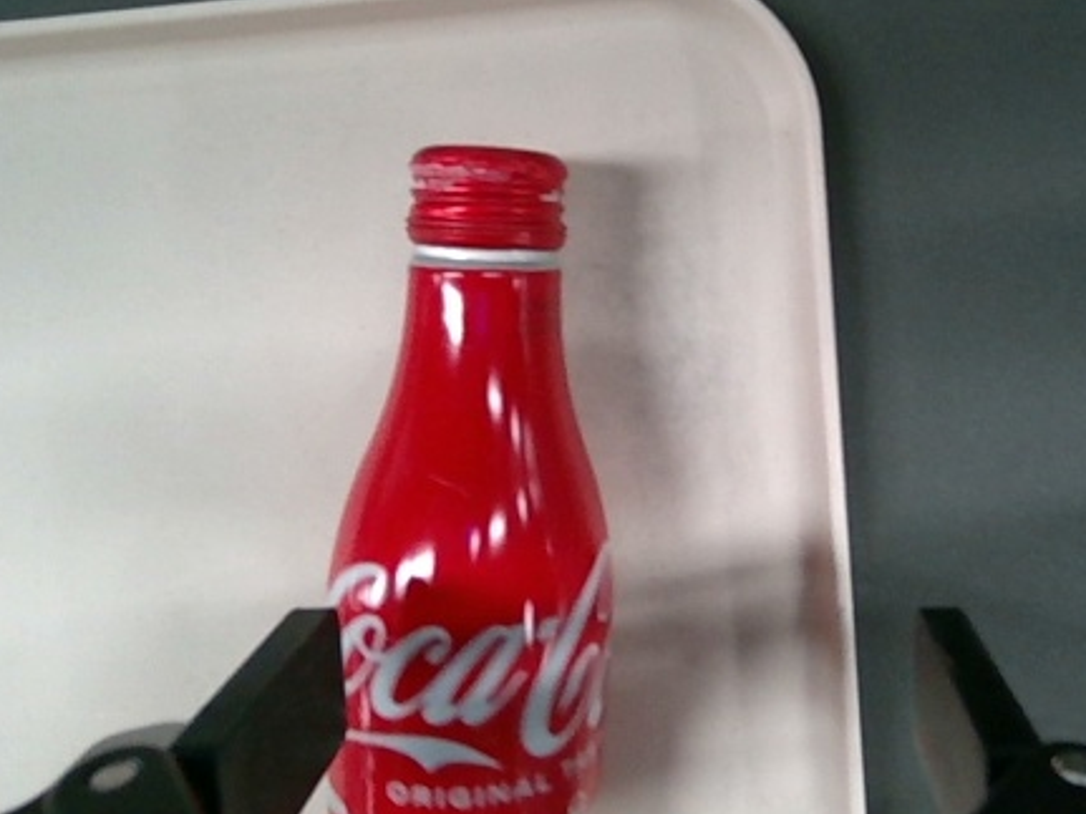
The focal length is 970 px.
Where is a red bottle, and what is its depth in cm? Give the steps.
Location: (474, 563)
Edge pixels: (343, 521), (603, 521)
Span in pixels = 603 − 343 = 260 px
Real span ≈ 4.5 cm
Distance from the camera = focal length × real span ÷ span in pixels = 970 × 4.5 ÷ 260 = 16.8 cm
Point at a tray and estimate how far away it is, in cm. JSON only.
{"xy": [132, 215], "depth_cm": 20.8}
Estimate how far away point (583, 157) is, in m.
0.203
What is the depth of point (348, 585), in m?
0.162
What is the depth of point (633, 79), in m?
0.201
